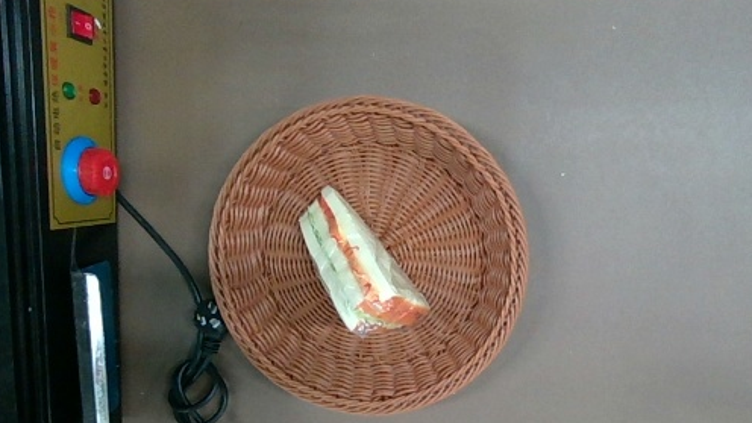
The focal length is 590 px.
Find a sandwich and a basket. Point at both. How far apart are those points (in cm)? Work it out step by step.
Sandwich: pixel (360, 266), depth: about 48.8 cm
Basket: pixel (460, 187), depth: about 56.1 cm
Gap across the image: about 11.6 cm
Depth gap = 56.1 - 48.8 = 7.3 cm
Total distance = sqrt(gap across the image^2 + depth gap^2) = sqrt(11.6^2 + 7.3^2) = 13.7 cm
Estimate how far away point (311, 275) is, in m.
0.582
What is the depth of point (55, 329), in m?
0.496
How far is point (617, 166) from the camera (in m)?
0.571
